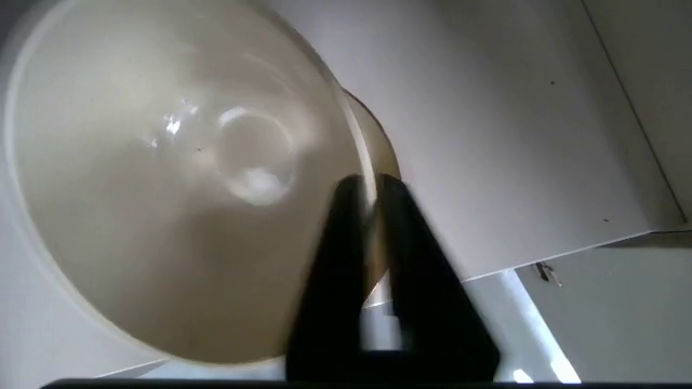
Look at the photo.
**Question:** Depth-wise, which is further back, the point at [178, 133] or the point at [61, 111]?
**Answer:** the point at [178, 133]

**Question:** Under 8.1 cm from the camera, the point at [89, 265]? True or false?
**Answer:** false

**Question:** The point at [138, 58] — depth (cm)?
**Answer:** 16.3 cm

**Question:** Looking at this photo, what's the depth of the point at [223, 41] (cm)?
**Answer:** 16.0 cm

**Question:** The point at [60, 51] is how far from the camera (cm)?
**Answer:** 14.6 cm

